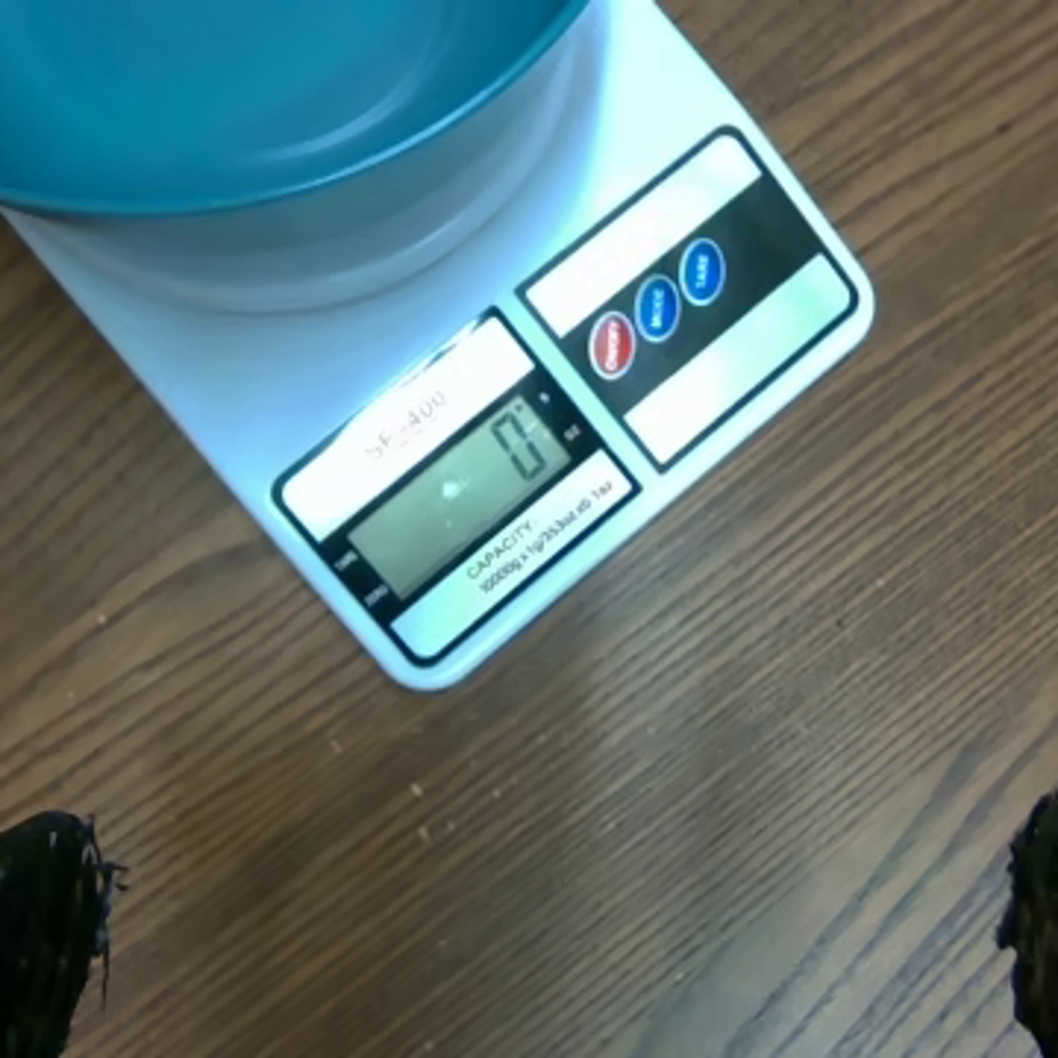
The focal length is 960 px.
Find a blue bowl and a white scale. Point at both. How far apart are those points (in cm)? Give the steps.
Blue bowl: at (104, 107), depth ≈ 20.3 cm
White scale: at (456, 386), depth ≈ 22.1 cm
Difference across the image ≈ 9.3 cm
Depth difference = 22.1 - 20.3 = 1.8 cm
Distance = sqrt(difference across the image^2 + depth difference^2) = sqrt(9.3^2 + 1.8^2) = 9.5 cm
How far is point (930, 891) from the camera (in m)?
0.243
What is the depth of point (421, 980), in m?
0.232
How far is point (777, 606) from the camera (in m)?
0.245
